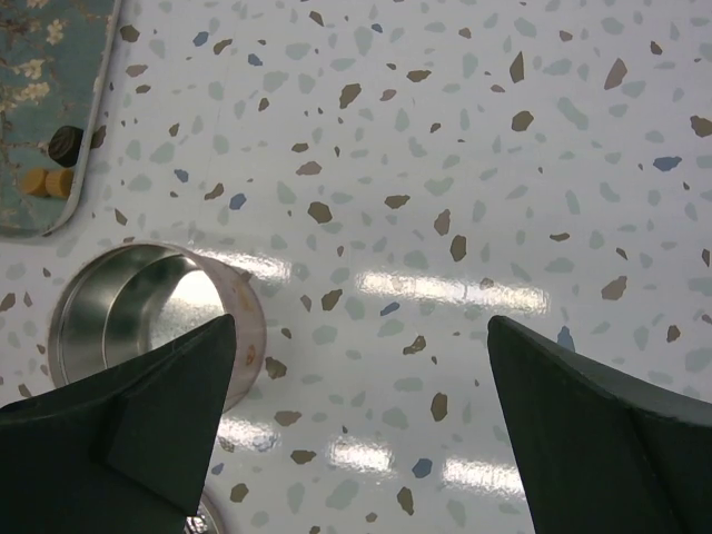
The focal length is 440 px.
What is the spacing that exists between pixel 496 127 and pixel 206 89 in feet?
0.815

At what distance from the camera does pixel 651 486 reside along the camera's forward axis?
65 mm

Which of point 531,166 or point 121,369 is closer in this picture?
point 121,369

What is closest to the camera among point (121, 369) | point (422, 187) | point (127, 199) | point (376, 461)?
point (121, 369)

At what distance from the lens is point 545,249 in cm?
32.5

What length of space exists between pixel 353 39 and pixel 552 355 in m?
0.346

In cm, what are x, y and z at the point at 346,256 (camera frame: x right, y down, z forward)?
(-1.4, -1.4, 34.4)

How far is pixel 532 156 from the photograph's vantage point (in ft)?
1.100

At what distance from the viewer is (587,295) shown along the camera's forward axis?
31.7 cm

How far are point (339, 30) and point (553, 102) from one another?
18.6 centimetres

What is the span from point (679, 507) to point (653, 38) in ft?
1.284

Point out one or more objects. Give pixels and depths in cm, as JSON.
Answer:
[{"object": "tin", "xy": [245, 323], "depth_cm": 30.7}]

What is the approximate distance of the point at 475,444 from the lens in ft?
1.031

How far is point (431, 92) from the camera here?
1.155 feet

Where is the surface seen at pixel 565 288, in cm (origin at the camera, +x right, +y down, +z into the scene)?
(14.7, 1.1, 32.0)

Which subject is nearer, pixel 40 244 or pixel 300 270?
pixel 300 270

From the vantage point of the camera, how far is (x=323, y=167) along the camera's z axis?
1.166 feet

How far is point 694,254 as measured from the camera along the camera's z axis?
31.2 centimetres
